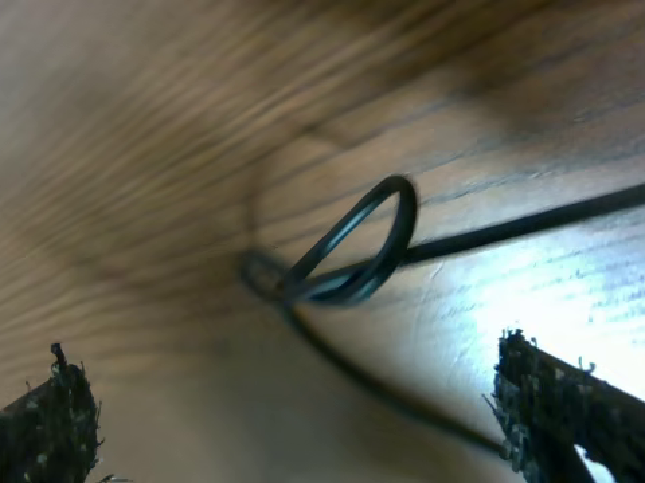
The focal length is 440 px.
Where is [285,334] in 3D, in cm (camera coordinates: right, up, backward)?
(-1.7, -4.3, -20.0)

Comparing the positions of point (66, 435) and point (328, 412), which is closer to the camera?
point (66, 435)

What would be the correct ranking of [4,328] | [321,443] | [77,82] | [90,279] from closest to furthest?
[77,82] < [321,443] < [90,279] < [4,328]

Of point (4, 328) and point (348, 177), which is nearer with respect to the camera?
point (348, 177)

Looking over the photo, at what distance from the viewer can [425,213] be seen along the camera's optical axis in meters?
0.158

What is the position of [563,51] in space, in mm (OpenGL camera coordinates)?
(67, 53, -128)

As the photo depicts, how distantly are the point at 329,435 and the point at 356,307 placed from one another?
2.92 inches

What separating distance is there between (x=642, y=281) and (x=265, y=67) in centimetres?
14.1

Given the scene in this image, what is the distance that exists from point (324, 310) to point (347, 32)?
108mm

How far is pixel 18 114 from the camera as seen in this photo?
214 mm

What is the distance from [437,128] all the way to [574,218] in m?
0.050

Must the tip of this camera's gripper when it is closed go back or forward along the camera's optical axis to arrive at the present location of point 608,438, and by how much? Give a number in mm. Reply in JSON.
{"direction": "back", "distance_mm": 24}

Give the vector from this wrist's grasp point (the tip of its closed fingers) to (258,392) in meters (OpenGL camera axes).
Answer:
(-0.023, -0.042, -0.125)

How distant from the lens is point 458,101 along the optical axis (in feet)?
0.463

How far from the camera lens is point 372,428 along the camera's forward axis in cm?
20.0

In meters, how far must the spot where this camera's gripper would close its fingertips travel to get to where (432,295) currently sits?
0.090

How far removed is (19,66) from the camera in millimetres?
202

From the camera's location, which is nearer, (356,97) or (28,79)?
(356,97)

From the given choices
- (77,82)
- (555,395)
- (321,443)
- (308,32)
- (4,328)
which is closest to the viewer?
(555,395)

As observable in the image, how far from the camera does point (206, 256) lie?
0.658ft

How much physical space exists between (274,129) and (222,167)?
0.098 feet

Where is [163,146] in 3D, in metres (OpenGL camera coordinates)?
(-0.071, 0.042, -0.187)

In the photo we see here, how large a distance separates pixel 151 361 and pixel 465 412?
16.8 centimetres

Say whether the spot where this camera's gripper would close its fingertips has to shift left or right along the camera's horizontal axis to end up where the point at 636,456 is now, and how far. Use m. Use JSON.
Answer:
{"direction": "right", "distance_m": 0.053}

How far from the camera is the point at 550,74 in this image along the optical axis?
130 mm

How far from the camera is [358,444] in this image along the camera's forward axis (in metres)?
0.207

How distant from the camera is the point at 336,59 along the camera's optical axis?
14.9cm
